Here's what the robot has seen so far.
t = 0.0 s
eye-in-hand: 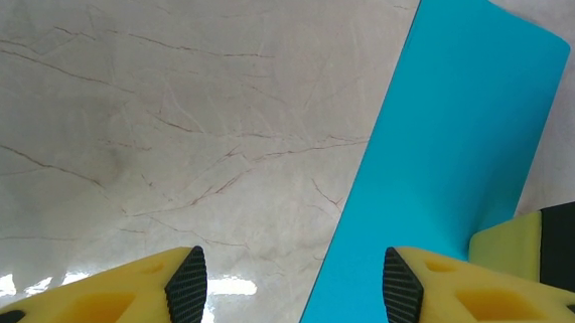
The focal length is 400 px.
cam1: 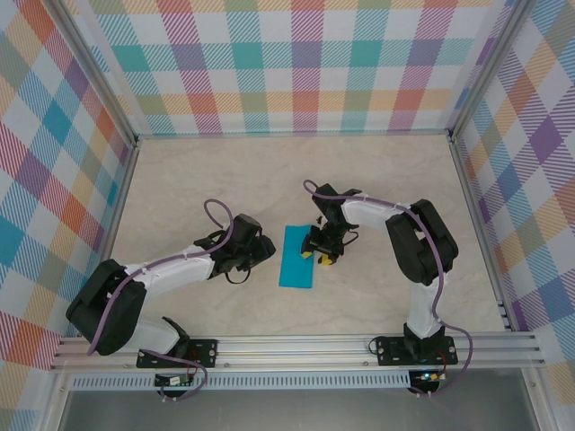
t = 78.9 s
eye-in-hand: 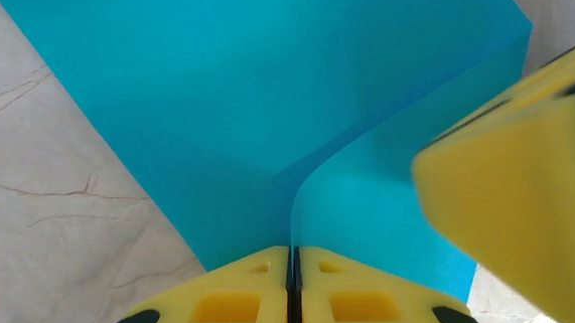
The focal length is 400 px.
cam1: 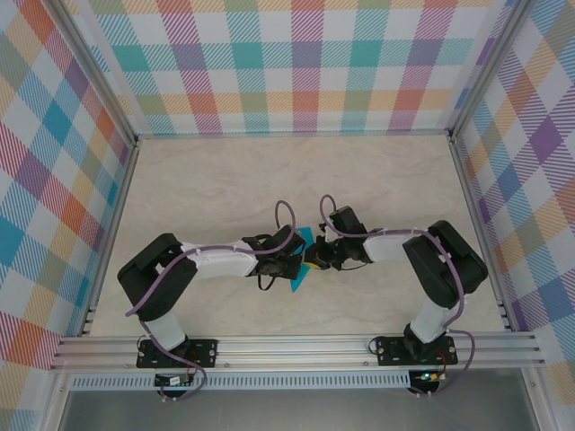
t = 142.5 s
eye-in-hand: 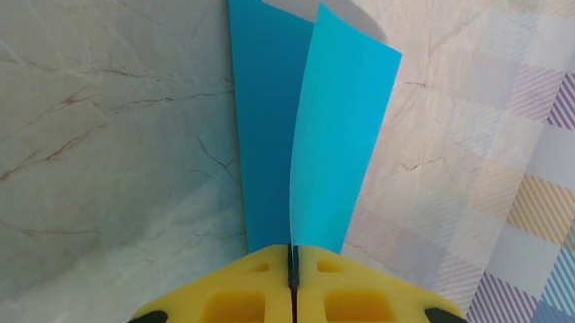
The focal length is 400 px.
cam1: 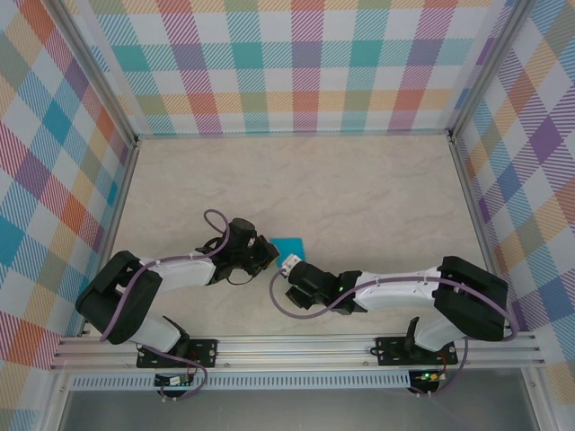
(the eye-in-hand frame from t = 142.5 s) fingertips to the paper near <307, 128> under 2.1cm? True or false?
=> false
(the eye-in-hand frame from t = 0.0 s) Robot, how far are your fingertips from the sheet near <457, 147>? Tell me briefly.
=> My estimate: 12.2cm.
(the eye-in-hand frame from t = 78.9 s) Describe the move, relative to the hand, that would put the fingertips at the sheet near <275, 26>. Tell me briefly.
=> Should be 0.4cm to the left, 5.2cm up and 2.2cm forward.
